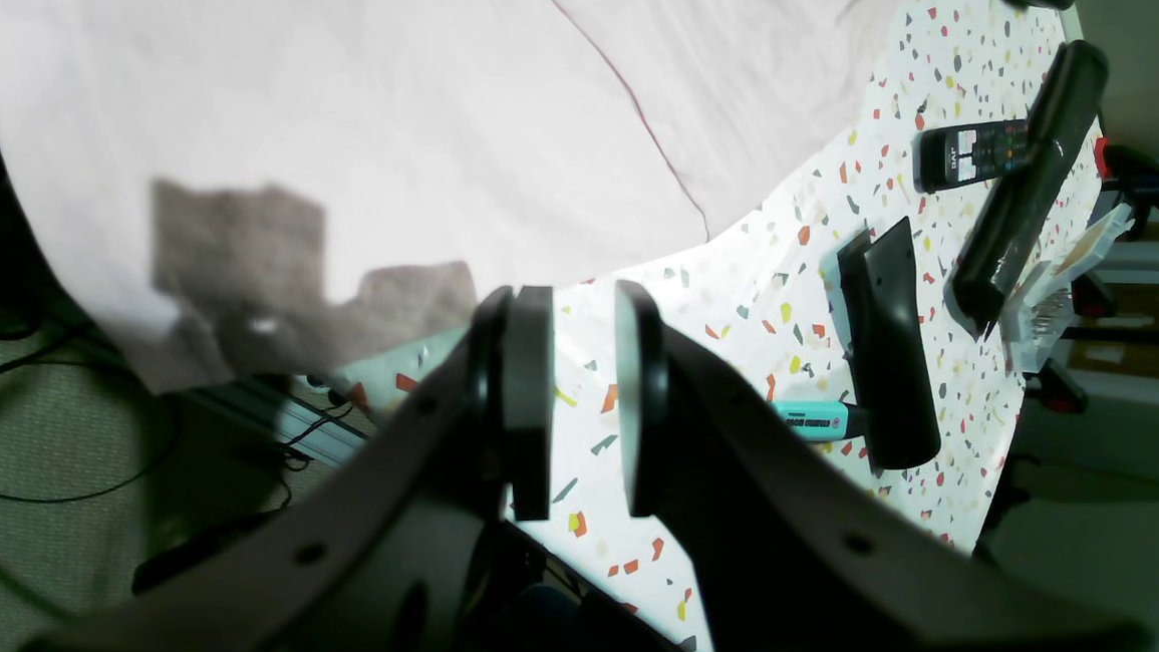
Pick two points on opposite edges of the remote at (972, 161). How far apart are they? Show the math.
True span ≈ 4.3 cm
Endpoints: (967, 125), (975, 181)
Span in the image = √((975 - 967)² + (181 - 125)²) = 57 px
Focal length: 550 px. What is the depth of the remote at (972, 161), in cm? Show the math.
Depth = focal length × true span / span in the image = 550 × 4.3 / 57 = 41.5 cm
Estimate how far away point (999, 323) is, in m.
0.518
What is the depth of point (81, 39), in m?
0.154
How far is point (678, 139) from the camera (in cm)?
28.0
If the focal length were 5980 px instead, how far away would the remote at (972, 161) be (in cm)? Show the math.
Depth = focal length × true span / span in the image = 5980 × 4.3 / 57 = 451.1 cm
